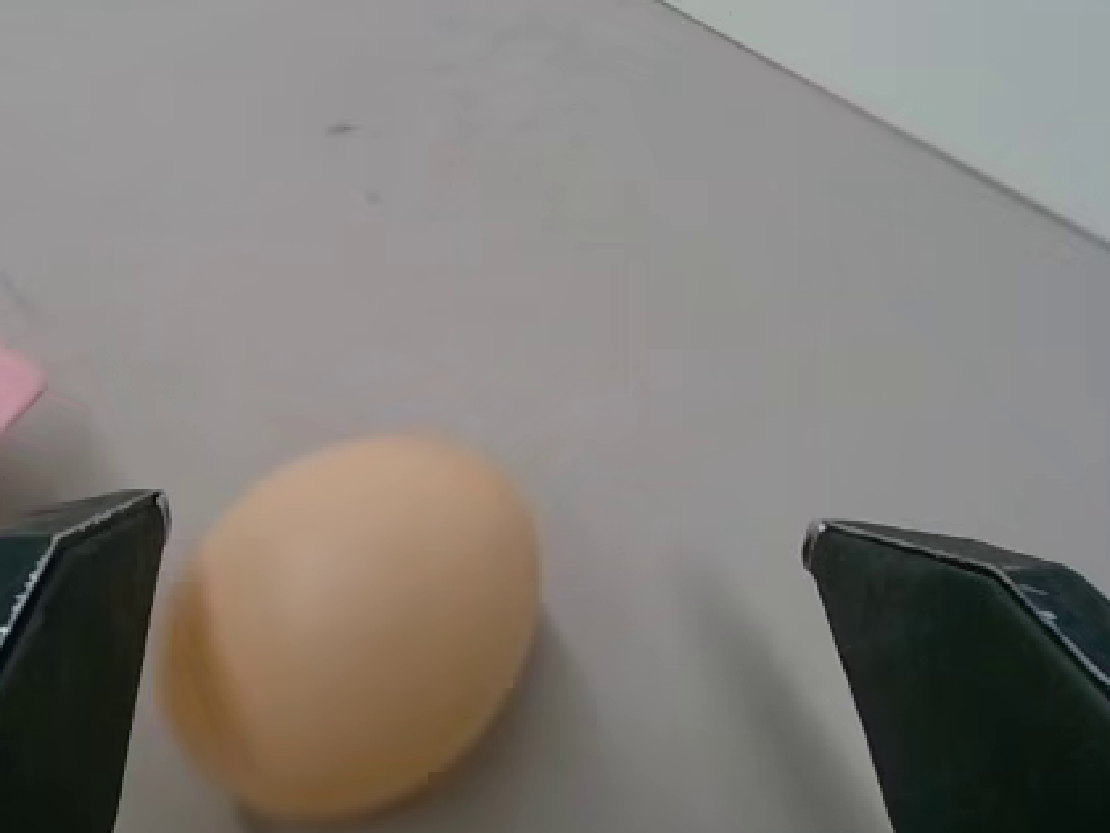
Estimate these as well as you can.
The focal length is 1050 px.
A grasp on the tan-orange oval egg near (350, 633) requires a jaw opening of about 4.5 cm.
